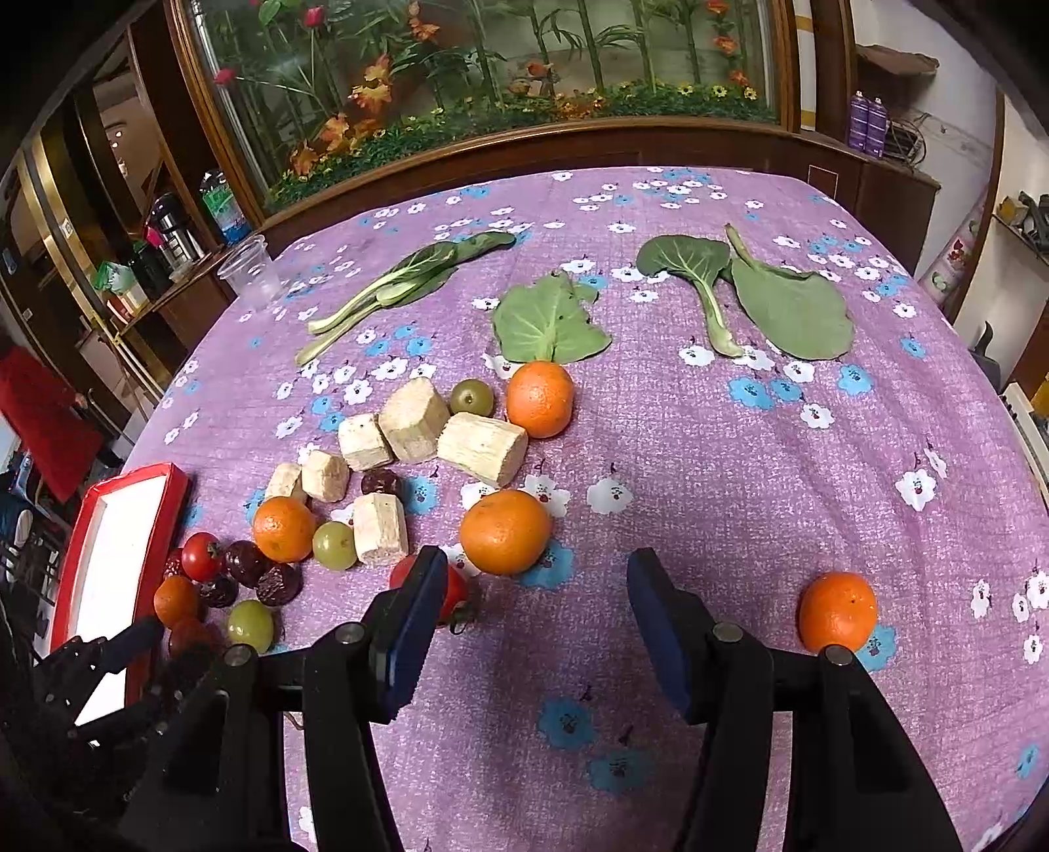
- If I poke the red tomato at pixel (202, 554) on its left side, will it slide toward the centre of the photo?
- yes
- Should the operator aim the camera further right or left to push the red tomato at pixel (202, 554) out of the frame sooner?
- right
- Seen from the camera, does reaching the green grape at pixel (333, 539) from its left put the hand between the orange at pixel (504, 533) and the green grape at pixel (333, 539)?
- no
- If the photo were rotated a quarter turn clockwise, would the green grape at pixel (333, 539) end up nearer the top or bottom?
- top
